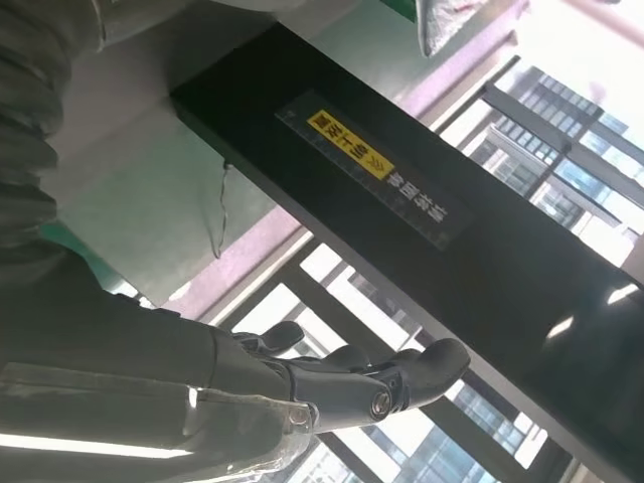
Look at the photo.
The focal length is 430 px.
**Question:** What is the distance between the spot near (x=491, y=253) and the spot at pixel (x=506, y=361), measured point to point? Reply in plain English.
**Answer:** About 7.3 cm.

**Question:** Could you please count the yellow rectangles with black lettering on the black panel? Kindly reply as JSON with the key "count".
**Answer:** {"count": 1}

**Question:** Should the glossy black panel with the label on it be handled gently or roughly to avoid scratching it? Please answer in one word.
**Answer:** Gently

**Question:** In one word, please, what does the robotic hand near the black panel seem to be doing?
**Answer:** Reaching

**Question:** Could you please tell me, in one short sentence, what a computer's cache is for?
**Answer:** A cache keeps frequently used data close at hand so it can be accessed faster.

**Question:** What distance is the spot at pixel (x=615, y=454) from the camera at? Reply in plain English.
**Answer:** The spot at pixel (x=615, y=454) sits about 24.0 cm away.

